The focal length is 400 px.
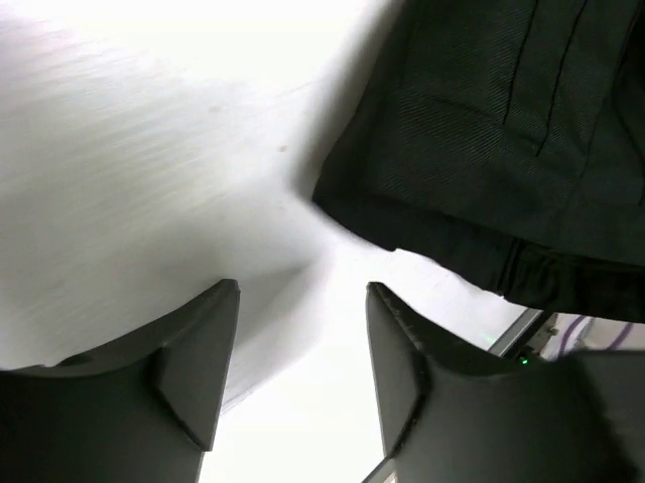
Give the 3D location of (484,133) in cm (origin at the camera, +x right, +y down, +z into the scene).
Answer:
(6.0, -4.0, 13.9)

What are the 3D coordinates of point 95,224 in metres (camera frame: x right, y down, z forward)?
(-0.062, -0.006, 0.111)

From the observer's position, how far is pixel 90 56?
0.095 metres

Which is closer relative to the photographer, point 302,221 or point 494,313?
point 302,221

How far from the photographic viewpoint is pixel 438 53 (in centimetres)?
13.5

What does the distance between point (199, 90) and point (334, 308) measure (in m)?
0.123

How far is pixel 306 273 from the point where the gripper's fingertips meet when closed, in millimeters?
27

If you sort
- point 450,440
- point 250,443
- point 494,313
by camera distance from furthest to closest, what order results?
point 494,313 > point 250,443 > point 450,440

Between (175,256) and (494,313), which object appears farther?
(494,313)

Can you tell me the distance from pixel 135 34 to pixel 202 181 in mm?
44

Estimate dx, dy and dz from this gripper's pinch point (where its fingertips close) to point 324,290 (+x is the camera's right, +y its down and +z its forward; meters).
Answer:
(0.010, 0.005, 0.039)

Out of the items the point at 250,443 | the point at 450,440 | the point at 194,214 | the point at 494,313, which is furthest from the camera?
the point at 494,313

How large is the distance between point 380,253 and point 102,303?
131 mm

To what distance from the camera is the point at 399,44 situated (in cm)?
14.0

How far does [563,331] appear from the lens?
526mm

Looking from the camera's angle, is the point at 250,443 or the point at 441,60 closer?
the point at 441,60

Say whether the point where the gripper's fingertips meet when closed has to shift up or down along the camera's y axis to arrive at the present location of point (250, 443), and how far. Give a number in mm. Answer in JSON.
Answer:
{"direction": "down", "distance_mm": 84}

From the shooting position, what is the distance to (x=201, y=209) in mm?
130

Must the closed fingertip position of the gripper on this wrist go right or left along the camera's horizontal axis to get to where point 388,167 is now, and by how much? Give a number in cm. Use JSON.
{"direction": "right", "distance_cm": 3.1}

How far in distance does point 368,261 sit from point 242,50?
0.387 feet

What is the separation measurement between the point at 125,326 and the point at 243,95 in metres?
0.084

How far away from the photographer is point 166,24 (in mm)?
103

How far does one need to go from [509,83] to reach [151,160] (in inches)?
4.92

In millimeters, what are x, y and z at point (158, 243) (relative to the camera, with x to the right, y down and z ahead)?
(-49, -1, 125)

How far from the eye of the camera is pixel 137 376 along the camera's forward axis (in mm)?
69

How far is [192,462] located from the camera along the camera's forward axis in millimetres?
100

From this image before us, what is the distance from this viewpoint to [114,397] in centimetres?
6.2
